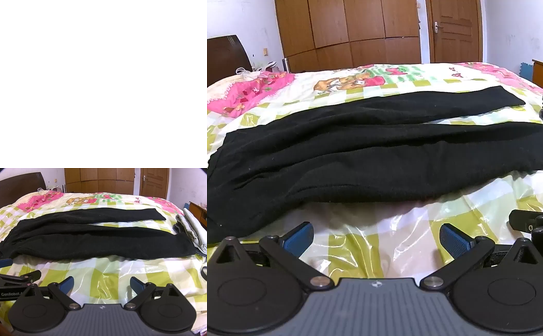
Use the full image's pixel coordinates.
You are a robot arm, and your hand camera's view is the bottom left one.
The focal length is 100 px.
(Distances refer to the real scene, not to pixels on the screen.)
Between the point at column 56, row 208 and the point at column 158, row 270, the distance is 0.689 metres.
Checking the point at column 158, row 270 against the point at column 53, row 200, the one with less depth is the point at column 158, row 270.
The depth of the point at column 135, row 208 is 0.482 metres.
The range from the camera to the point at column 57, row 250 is 0.235 metres.
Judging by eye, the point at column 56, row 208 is 0.569 metres from the camera.
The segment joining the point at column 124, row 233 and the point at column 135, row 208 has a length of 0.309 metres.
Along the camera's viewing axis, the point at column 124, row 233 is 0.279 metres out.
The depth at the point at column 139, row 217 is 0.364 metres.
